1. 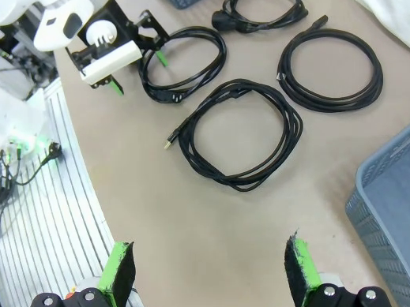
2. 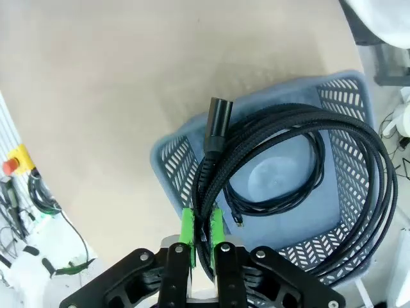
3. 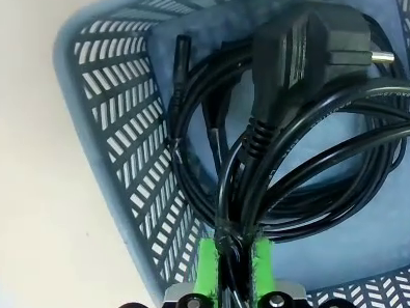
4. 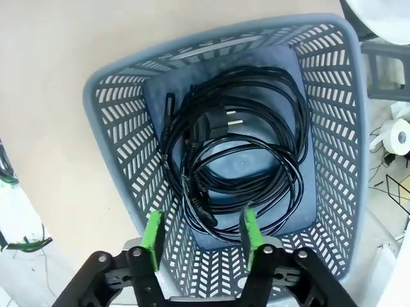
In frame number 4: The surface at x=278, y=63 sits 25.9 centimetres from the camera.
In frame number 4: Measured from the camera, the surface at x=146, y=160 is 24.8 centimetres away.
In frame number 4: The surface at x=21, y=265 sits 172.2 centimetres from the camera.
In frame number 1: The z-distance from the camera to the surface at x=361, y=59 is 40.0 centimetres.
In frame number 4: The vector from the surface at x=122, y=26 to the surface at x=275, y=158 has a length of 26.8 centimetres.
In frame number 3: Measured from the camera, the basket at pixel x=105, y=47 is 20.9 centimetres away.
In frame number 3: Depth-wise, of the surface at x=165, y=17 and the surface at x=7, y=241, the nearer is the surface at x=165, y=17.
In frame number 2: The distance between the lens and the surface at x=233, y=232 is 38.9 centimetres.
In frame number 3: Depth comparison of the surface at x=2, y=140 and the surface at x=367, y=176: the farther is the surface at x=2, y=140.
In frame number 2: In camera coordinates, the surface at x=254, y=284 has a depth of 9.8 centimetres.
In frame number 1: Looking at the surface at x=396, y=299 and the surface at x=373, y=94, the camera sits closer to the surface at x=396, y=299.
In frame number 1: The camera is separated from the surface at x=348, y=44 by 41.6 centimetres.
